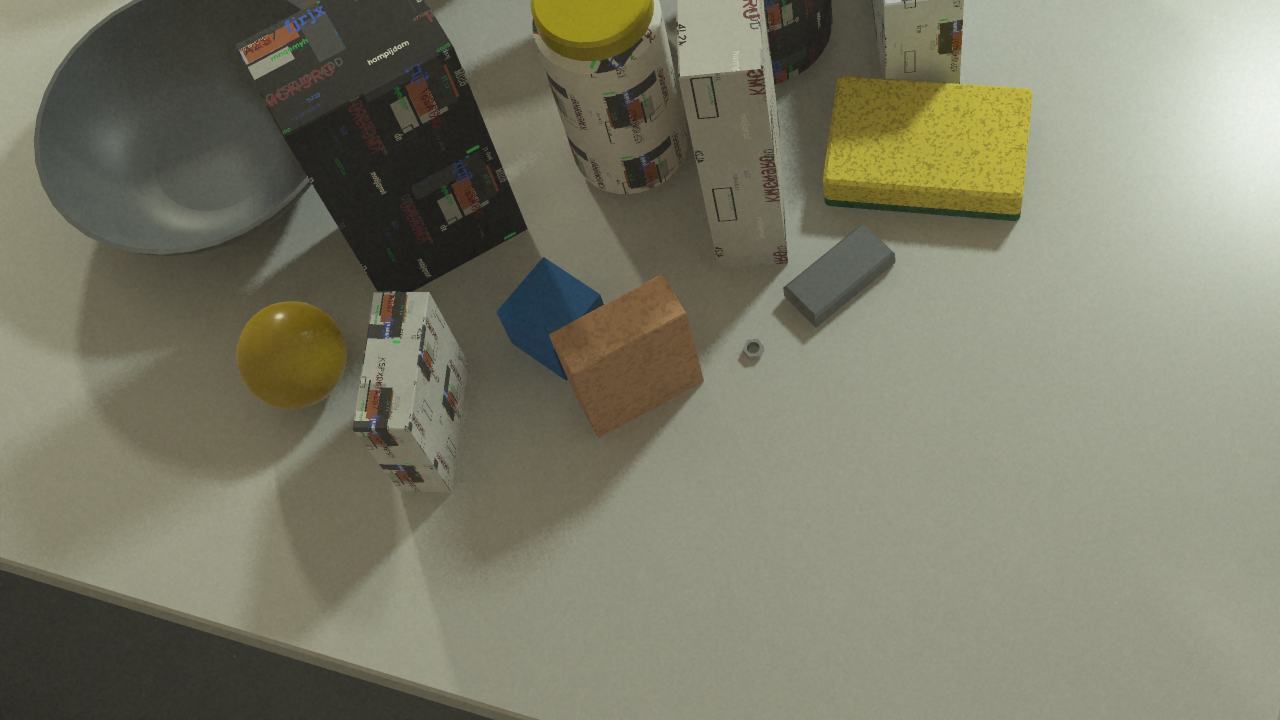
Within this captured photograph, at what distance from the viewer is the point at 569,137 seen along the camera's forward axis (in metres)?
0.932

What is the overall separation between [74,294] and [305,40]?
260 millimetres

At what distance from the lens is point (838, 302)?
0.909 meters

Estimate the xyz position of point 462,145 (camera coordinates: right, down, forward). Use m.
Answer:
(-0.088, -0.106, 0.870)

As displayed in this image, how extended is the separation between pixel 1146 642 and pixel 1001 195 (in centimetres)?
23.7

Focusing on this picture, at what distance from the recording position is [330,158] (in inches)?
32.52

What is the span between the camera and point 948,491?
868 millimetres

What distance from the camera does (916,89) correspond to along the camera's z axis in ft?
3.067

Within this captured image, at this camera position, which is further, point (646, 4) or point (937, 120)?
point (937, 120)

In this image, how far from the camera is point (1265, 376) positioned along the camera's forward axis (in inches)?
34.27

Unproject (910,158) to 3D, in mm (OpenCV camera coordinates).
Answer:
(142, -106, 918)

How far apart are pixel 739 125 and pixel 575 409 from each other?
0.621ft

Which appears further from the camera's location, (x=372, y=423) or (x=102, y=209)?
(x=102, y=209)

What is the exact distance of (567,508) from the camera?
2.928 ft

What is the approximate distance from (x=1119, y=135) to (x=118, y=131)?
1.847 ft

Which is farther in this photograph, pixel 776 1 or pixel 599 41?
pixel 776 1

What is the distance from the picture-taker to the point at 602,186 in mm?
956
